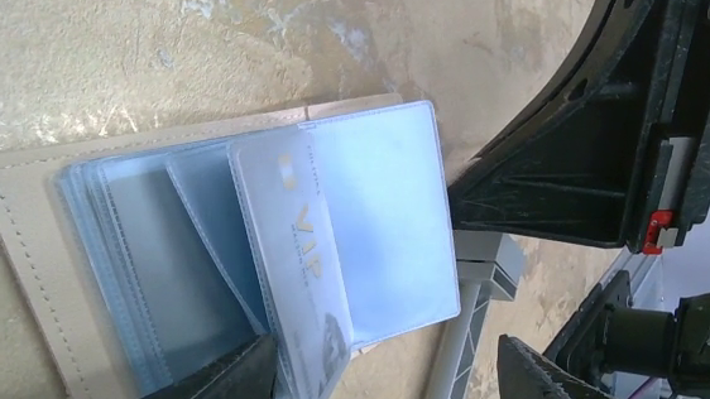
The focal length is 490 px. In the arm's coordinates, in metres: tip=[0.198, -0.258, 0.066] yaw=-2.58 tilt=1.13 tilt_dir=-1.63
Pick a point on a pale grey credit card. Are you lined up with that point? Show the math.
Pale grey credit card: pixel (276, 178)
Going straight down, the gripper lands at: (318, 336)
Gap right in the image ≈ -0.019 m
Gap up in the image ≈ 0.051 m
Image right, in the arm's axes = (cos(yaw), sin(yaw)) = (cos(-2.58), sin(-2.58)) = (-0.846, -0.533)
Image up, in the arm's axes = (-sin(yaw), cos(yaw)) = (0.533, -0.846)
Move = gap right × image right + gap up × image up = -0.019 × (-0.846, -0.533) + 0.051 × (0.533, -0.846) = (0.043, -0.033) m
New position = tip + move = (0.198, -0.258) + (0.043, -0.033) = (0.241, -0.291) m
Distance to move = √(0.043² + (-0.033)²) = 0.054 m
Lined up (within 0.02 m)? 0.054 ≥ 0.02, so no
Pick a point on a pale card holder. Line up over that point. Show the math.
Pale card holder: pixel (43, 245)
Going straight down, the gripper lands at: (318, 336)
Gap right in the image ≈ -0.071 m
Gap up in the image ≈ 0.029 m
Image right, in the arm's axes = (cos(yaw), sin(yaw)) = (cos(-2.58), sin(-2.58)) = (-0.846, -0.533)
Image up, in the arm's axes = (-sin(yaw), cos(yaw)) = (0.533, -0.846)
Move = gap right × image right + gap up × image up = -0.071 × (-0.846, -0.533) + 0.029 × (0.533, -0.846) = (0.076, 0.013) m
New position = tip + move = (0.198, -0.258) + (0.076, 0.013) = (0.274, -0.245) m
Distance to move = √(0.076² + 0.013²) = 0.077 m
Lined up already (within 0.02 m)? 0.077 ≥ 0.02, so no
